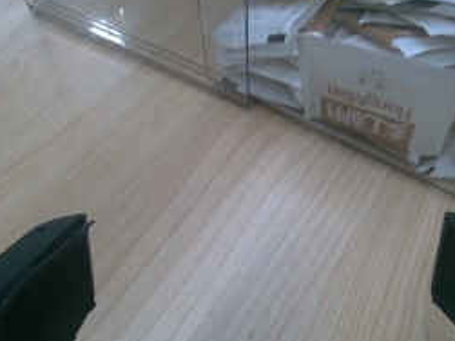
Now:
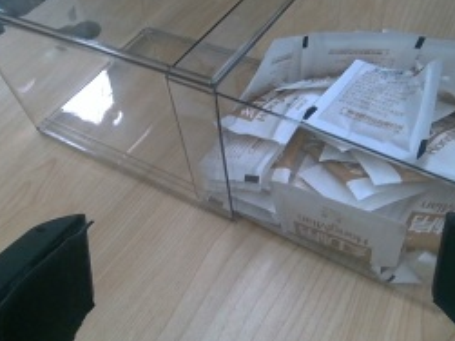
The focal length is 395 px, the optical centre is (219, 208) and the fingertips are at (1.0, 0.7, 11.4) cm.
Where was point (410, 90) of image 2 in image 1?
out of view
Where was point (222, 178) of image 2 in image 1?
[240, 45]
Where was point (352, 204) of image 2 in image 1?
[400, 58]
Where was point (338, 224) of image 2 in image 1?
[376, 91]
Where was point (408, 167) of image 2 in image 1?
out of view
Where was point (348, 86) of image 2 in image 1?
out of view
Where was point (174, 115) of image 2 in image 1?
out of view
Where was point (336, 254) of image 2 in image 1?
[367, 143]
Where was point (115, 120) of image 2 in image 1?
out of view
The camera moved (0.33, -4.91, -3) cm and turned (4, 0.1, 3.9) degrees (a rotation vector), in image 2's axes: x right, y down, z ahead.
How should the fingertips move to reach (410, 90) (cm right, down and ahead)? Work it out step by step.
Match in image 1: out of view, so can't triangulate
Depth ≈ 18.8 cm
Right of the camera = (x − centre x) × depth / focal length = (410 − 219) × 18.8 / 395 = 9.1 cm
Down from the camera = (y − centre y) × depth / focal length = (90 − 208) × 18.8 / 395 = -5.6 cm
Offset = (right, down, depth) − fingertips = (9.1, -5.6, 18.8) − (1.0, 0.7, 11.4) = (8.1, -6.3, 7.4) cm
Between the fingers? no
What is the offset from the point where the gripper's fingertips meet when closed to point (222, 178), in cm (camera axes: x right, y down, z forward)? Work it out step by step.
Match in image 1: (240, 45)
Lens distortion: small
Without the rotation = (240, 45) rotated by (-4, -0.1, -3.9) degrees = (229, 75)
Disparity in y = 75 − 178 = -103 px
Pixels from centre = 75 − 208 = -133 px
Depth = (focal length × move down − pixels from centre × move ahead) / disparity = (395 × (-4.91) − (-133) × (-3)) / (-103) = (-1939.45 − 399) / (-103) = -2338.45 / (-103) = 22.7 cm
Right of the camera = (x − centre x) × depth / focal length = (222 − 219) × 22.7 / 395 = 0.2 cm
Down from the camera = (y − centre y) × depth / focal length = (178 − 208) × 22.7 / 395 = -1.7 cm
Offset = (right, down, depth) − fingertips = (0.2, -1.7, 22.7) − (1.0, 0.7, 11.4) = (-0.8, -2.4, 11.3) cm
Between the fingers? no
